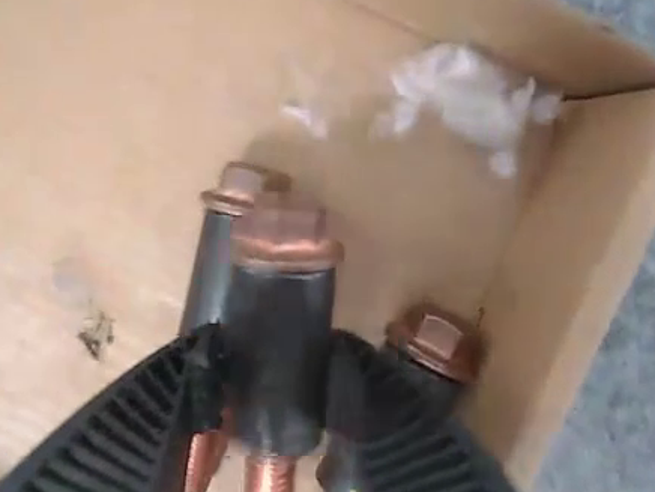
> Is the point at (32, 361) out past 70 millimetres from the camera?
yes
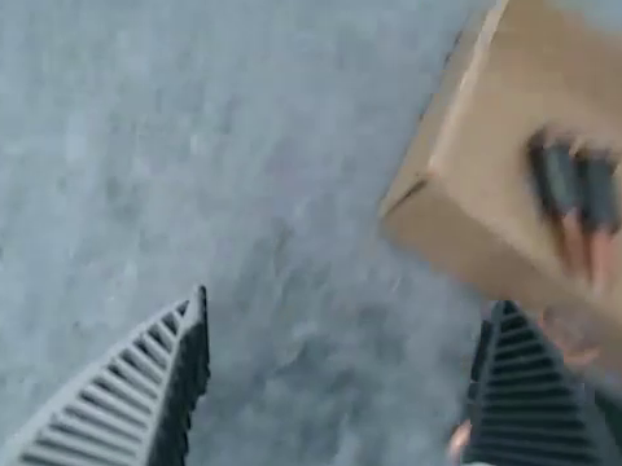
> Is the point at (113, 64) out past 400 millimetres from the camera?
no
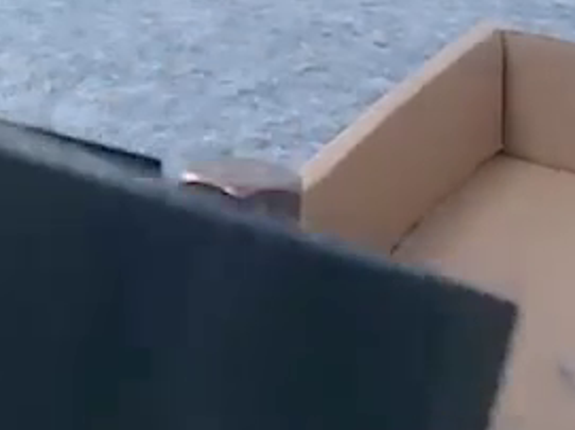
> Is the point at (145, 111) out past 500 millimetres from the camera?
no
